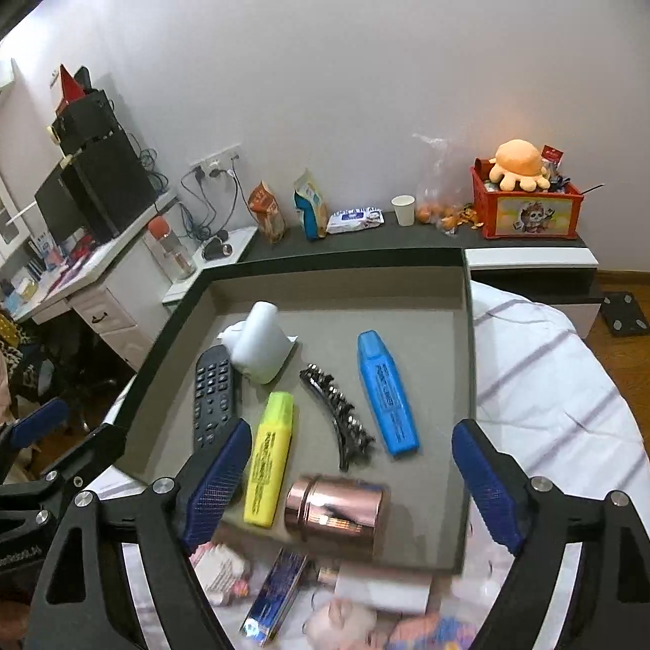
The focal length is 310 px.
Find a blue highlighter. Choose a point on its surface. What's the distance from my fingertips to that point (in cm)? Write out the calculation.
Where the fingertips would meet: at (352, 428), depth ≈ 12.9 cm
Blue highlighter: at (389, 395), depth ≈ 21.6 cm
Forward = object depth − fingertip depth = 21.6 − 12.9 = 8.7 cm
Right of the fingertips ≈ 2.7 cm
Down from the fingertips ≈ 0.1 cm
Straight-line distance = √(forward² + right² + down²) = √(8.7² + 2.7² + 0.1²) = 9.1 cm
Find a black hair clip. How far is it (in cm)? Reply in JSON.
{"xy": [339, 415], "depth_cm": 21.8}
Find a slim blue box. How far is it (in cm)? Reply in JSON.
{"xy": [276, 595], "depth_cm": 14.4}
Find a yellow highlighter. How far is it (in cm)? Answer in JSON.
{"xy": [271, 460], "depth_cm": 20.3}
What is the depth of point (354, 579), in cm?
12.7
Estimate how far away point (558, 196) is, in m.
0.657
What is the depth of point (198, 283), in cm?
31.4
